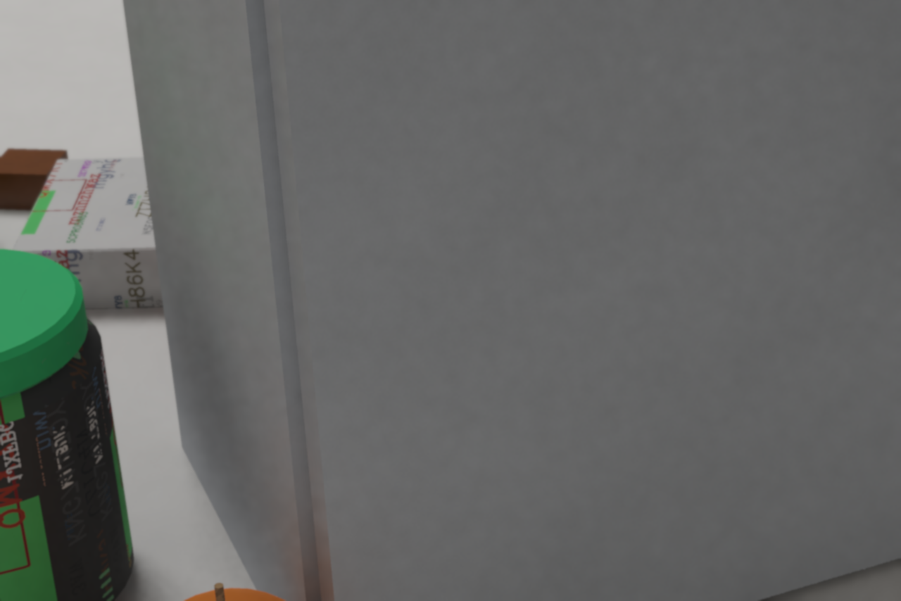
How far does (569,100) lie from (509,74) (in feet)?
0.064

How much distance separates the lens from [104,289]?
2.617ft

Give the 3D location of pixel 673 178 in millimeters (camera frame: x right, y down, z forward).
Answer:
(60, -33, 524)

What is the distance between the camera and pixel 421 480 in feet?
1.761

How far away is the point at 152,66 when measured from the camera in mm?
601

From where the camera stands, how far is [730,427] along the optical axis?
0.571m

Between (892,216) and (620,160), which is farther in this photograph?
(892,216)

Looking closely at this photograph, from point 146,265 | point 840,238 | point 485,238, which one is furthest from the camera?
point 146,265

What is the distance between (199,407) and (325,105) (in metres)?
0.204

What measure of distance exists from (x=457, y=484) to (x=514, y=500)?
0.066 ft

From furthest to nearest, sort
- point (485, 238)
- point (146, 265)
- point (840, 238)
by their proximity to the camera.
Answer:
1. point (146, 265)
2. point (840, 238)
3. point (485, 238)

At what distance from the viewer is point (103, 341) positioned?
0.778m

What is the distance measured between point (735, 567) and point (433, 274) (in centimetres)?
15.5

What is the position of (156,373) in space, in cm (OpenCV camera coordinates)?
(-11.5, 2.8, 75.4)

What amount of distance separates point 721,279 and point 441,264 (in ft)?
0.286

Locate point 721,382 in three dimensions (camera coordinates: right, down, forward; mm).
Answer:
(79, 24, 562)

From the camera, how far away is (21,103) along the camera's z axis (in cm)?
100.6

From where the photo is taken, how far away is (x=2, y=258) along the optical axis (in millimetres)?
610

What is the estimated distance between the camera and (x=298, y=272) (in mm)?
499

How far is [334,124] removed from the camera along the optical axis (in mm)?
479

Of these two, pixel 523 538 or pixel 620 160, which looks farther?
pixel 523 538

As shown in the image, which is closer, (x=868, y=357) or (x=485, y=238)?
(x=485, y=238)

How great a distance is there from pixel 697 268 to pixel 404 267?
8.9cm
